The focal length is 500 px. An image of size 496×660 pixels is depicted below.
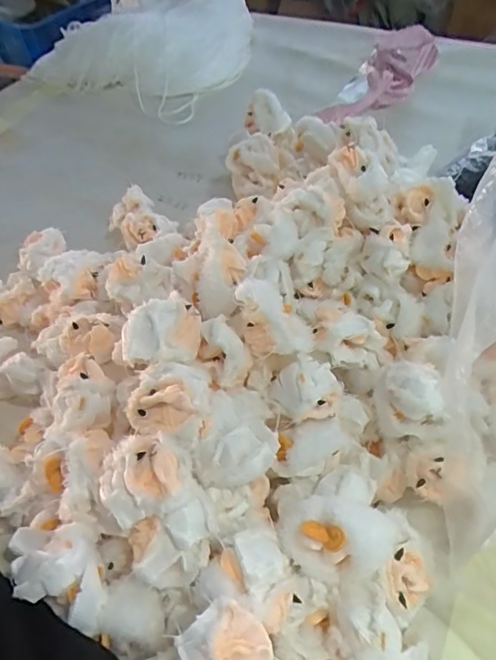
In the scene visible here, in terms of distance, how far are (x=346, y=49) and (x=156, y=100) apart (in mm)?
327

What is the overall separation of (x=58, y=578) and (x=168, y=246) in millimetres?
302

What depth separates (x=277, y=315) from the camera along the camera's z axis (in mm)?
365

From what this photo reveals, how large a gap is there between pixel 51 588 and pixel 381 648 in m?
0.183

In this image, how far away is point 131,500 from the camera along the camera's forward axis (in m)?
0.290

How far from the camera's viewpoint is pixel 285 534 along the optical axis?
0.311 meters

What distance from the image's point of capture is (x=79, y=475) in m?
0.312

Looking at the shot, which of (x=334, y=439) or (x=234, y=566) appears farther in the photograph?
(x=334, y=439)

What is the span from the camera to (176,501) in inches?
11.56

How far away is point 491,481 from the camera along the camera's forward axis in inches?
13.72

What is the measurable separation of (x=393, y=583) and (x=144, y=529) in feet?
0.509

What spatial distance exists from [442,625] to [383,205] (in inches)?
13.05

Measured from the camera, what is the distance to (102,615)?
28.5 cm

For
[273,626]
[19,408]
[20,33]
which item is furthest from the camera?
[20,33]

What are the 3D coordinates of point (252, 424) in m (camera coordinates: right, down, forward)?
(0.003, 0.064, 0.337)

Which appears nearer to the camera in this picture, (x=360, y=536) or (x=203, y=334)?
(x=360, y=536)

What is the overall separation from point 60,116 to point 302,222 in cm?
48.5

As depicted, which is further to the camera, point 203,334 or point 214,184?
point 214,184

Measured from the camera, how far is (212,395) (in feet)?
1.124

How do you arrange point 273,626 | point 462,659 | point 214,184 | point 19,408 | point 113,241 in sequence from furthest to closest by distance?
point 214,184, point 113,241, point 19,408, point 462,659, point 273,626

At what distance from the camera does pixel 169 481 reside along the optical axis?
292 mm

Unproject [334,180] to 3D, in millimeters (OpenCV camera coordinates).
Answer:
(81, -141, 468)

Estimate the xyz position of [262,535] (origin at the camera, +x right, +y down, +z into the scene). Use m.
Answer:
(0.009, 0.128, 0.310)
